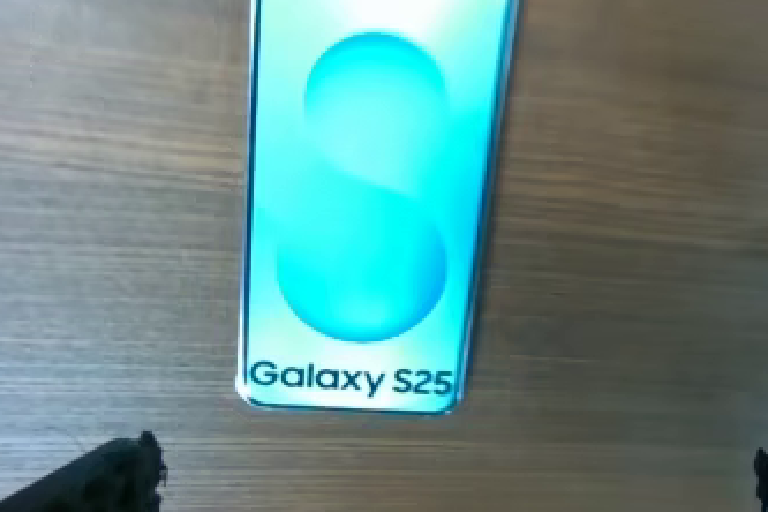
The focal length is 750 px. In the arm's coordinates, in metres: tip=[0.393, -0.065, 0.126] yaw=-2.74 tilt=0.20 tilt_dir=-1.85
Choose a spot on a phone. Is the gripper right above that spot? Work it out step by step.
Phone: pixel (377, 171)
Spot straight below the gripper: (415, 201)
Offset right in the image ~ -0.010 m
Offset up in the image ~ 0.009 m
Image right, in the arm's axes = (cos(yaw), sin(yaw)) = (cos(-2.74), sin(-2.74)) = (-0.920, -0.391)
Image up, in the arm's axes = (-sin(yaw), cos(yaw)) = (0.391, -0.920)
Move = offset right * image right + offset up * image up = -0.010 * (-0.920, -0.391) + 0.009 * (0.391, -0.920) = (0.013, -0.004) m
Goal = tip + move = (0.393, -0.065) + (0.013, -0.004) = (0.406, -0.069) m
Distance to move = sqrt(0.013**2 + (-0.004)**2) = 0.014 m
Lined up (within 0.02 m)? 0.014 < 0.02, so yes
